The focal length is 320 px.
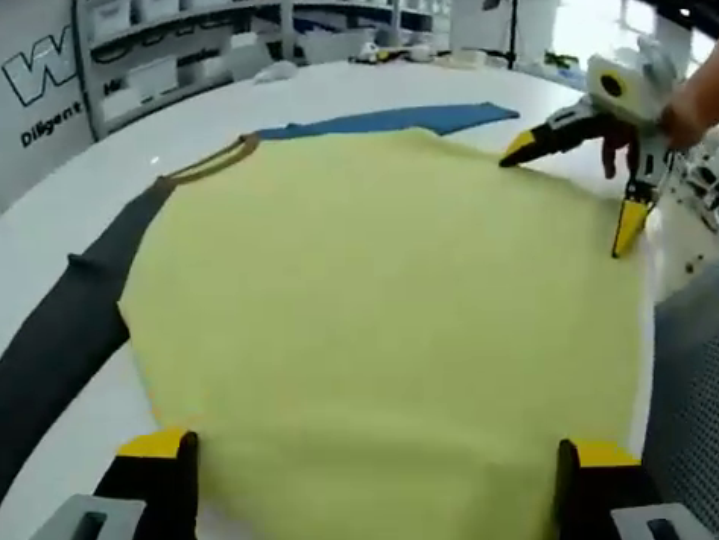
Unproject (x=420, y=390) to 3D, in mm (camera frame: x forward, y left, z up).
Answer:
(128, -25, -50)

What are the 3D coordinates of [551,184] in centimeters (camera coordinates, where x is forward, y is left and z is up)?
(27.5, -18.9, 9.0)

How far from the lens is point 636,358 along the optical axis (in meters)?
0.128

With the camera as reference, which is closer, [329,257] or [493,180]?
[329,257]

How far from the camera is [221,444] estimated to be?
0.360 ft

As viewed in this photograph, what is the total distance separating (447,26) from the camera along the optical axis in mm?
3774

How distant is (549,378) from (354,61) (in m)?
1.366

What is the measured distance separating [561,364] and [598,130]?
254 mm

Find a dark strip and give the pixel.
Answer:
(40, 378)

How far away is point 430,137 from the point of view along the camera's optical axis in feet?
1.090

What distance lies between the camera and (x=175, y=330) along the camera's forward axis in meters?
0.154

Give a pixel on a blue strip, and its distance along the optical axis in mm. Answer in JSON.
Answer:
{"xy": [389, 122], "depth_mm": 401}

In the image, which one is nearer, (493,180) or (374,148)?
(493,180)

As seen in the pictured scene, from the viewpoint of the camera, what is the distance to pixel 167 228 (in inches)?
9.00

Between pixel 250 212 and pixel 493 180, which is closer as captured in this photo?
pixel 250 212

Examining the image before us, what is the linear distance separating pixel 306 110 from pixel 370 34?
10.599ft

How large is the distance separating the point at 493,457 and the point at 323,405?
0.073 m

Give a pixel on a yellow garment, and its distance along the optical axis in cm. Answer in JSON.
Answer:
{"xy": [374, 378], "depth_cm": 13.3}

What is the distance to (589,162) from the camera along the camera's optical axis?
0.347 meters

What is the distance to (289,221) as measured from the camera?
8.86 inches

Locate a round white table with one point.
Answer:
(25, 263)
